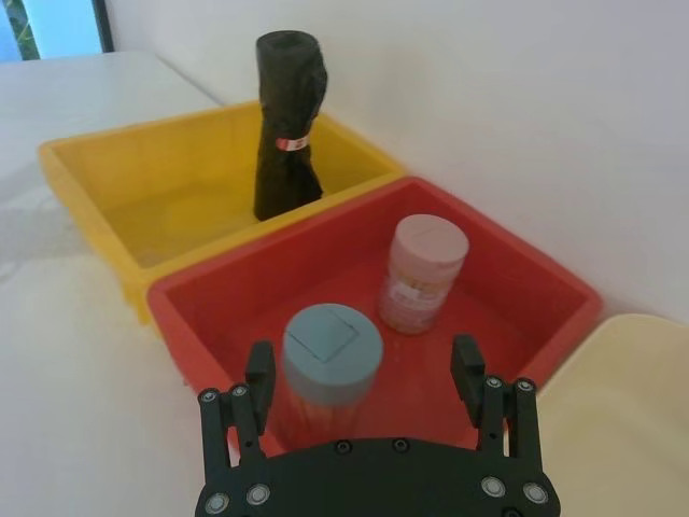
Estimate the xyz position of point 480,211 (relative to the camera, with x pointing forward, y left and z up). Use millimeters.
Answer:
(344, -109, 38)

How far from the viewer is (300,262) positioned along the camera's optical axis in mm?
307

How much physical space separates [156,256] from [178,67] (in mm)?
392

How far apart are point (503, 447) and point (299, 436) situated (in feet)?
0.435

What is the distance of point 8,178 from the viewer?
388 mm

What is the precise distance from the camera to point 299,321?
0.698 ft

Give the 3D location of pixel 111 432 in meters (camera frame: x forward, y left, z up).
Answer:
(0.246, 0.138, -0.102)

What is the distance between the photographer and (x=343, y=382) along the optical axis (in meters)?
0.193

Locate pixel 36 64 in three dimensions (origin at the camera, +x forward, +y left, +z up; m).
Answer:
(0.563, 0.417, 0.261)

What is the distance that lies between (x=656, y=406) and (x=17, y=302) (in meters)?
0.451

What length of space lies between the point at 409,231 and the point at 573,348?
0.122m

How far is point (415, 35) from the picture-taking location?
32.5 cm

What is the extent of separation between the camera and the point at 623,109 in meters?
0.248

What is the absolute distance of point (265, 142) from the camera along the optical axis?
1.109 feet

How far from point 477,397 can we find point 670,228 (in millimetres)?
196

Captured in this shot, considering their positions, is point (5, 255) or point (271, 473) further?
point (5, 255)

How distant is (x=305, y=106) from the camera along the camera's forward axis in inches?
12.08

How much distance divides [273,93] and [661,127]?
24.3cm

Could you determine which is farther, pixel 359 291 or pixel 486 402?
pixel 359 291

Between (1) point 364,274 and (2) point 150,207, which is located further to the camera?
(2) point 150,207

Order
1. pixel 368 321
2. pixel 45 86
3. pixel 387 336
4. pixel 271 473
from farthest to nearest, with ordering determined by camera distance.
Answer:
pixel 45 86 → pixel 387 336 → pixel 368 321 → pixel 271 473

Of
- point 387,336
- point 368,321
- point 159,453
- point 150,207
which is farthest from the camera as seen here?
point 150,207

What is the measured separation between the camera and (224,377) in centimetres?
20.2
